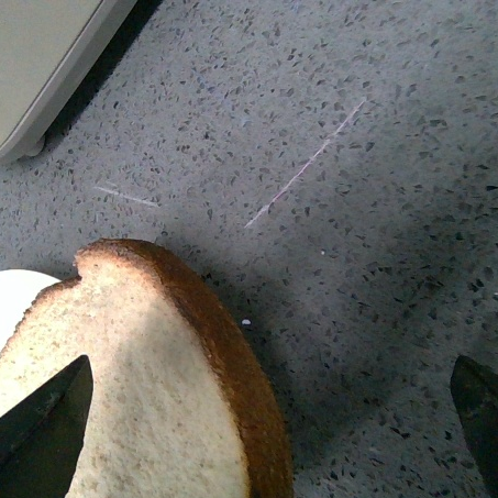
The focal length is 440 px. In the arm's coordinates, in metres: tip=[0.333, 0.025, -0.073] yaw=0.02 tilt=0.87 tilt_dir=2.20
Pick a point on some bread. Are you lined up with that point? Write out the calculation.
Bread: at (186, 447)
Where the gripper would land if it went straight down: (261, 367)
Gap right in the image: about -0.015 m
Gap up in the image: about -0.019 m
Image right, in the arm's axes = (cos(yaw), sin(yaw)) = (cos(0.02), sin(0.02)) = (1.000, 0.020)
Image up, in the arm's axes = (-sin(yaw), cos(yaw)) = (-0.020, 1.000)
Move = gap right * image right + gap up * image up = -0.015 * (1.000, 0.020) + (-0.019) * (-0.020, 1.000) = (-0.015, -0.019) m
Goal = tip + move = (0.333, 0.025) + (-0.015, -0.019) = (0.318, 0.006) m
Distance to move = sqrt((-0.015)^2 + (-0.019)^2) = 0.024 m
Lined up (within 0.02 m)? 0.024 >= 0.02, so no
